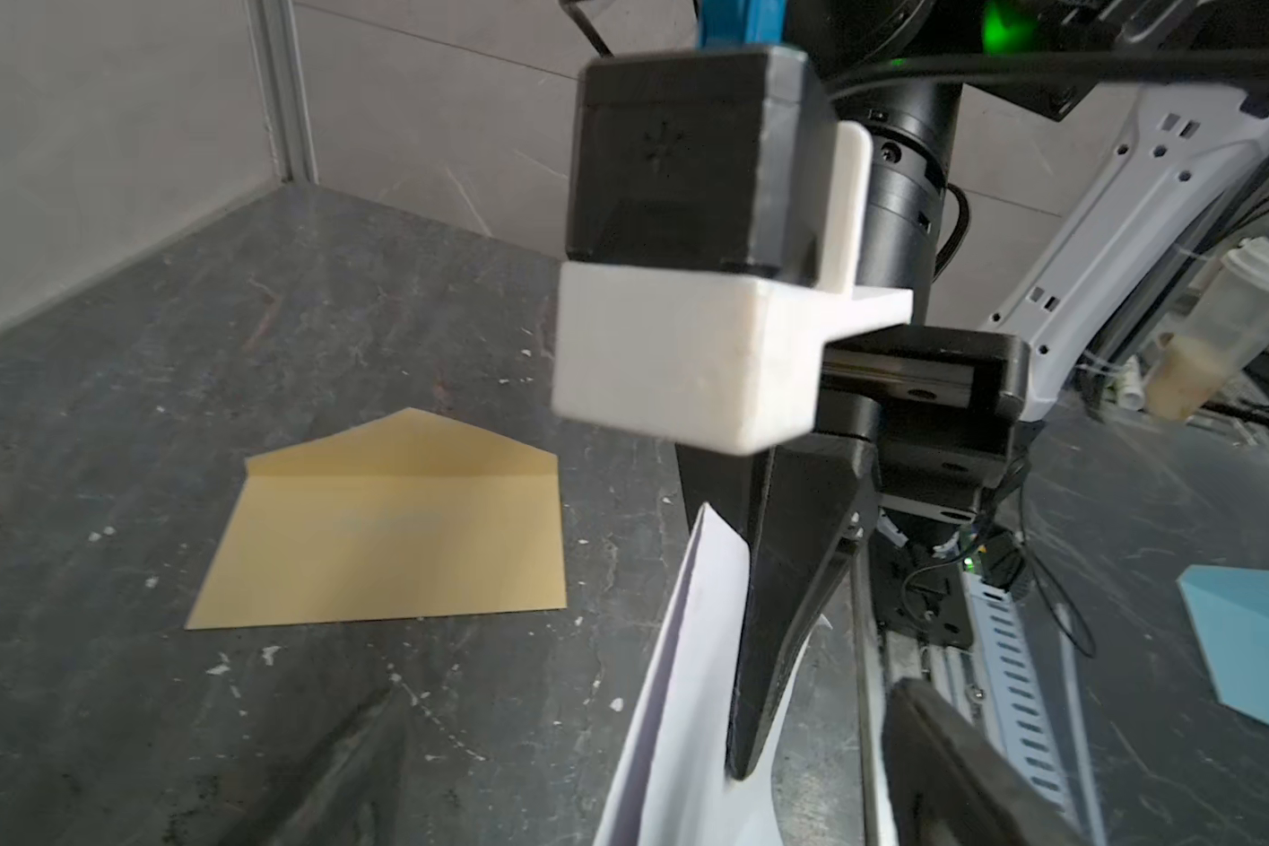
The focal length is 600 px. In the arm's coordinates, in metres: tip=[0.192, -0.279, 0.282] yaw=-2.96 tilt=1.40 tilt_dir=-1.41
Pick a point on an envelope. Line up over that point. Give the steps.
Envelope: at (394, 542)
Going straight down, the gripper lands at: (638, 744)
Offset right in the picture ≈ -0.140 m
Offset up in the picture ≈ 0.229 m
Picture right, in the arm's axes = (cos(yaw), sin(yaw)) = (cos(-2.96), sin(-2.96)) = (-0.984, -0.181)
Picture up, in the arm's axes = (-sin(yaw), cos(yaw)) = (0.181, -0.984)
Move = offset right * picture right + offset up * picture up = -0.140 * (-0.984, -0.181) + 0.229 * (0.181, -0.984) = (0.179, -0.200) m
New position = tip + move = (0.192, -0.279) + (0.179, -0.200) = (0.371, -0.479) m
Length of the move = sqrt(0.179^2 + (-0.200)^2) = 0.268 m
Already lined up (within 0.02 m)? 0.268 >= 0.02, so no
